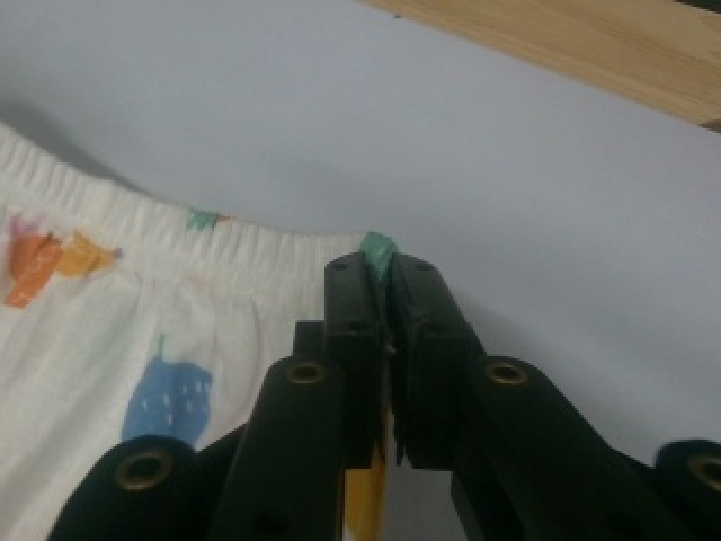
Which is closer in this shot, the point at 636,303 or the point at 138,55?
the point at 636,303

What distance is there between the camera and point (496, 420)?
0.203ft

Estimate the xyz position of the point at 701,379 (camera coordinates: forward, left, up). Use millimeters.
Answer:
(142, -95, -30)

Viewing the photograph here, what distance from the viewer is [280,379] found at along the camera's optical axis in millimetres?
68

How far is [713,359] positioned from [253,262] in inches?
5.18

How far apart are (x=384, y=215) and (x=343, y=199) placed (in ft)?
0.050

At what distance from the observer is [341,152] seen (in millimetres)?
180

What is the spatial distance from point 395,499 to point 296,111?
0.140 meters

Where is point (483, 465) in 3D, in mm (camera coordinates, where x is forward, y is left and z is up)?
(68, -17, -26)

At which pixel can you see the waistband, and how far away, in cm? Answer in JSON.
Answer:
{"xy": [221, 237], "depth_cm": 12.2}

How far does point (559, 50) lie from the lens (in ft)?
0.772

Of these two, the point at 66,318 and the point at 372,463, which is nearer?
the point at 372,463

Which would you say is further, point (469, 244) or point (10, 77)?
point (10, 77)

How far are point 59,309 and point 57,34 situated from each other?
0.155 m

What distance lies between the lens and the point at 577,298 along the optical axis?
153 millimetres

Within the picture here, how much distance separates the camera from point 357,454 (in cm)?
7.7

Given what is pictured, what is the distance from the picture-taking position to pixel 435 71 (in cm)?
19.9

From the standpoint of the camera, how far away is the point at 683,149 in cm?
18.0
